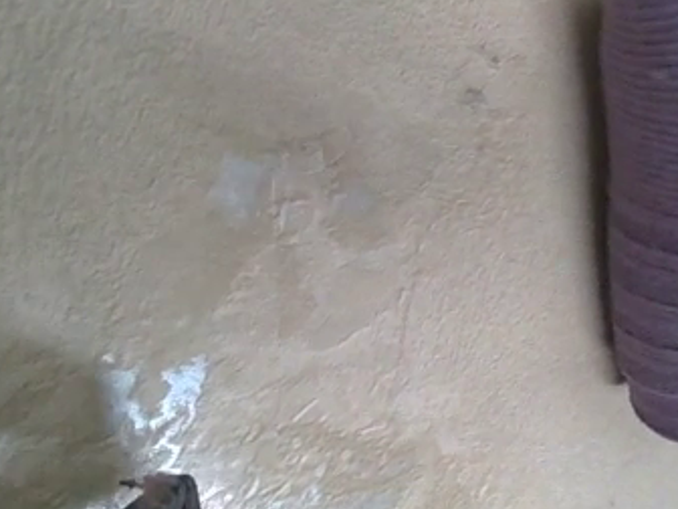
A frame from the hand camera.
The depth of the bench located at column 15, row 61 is 8.7 centimeters.
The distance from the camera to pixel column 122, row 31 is 9.2 centimeters.
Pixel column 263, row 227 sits 11.0 centimeters from the camera.
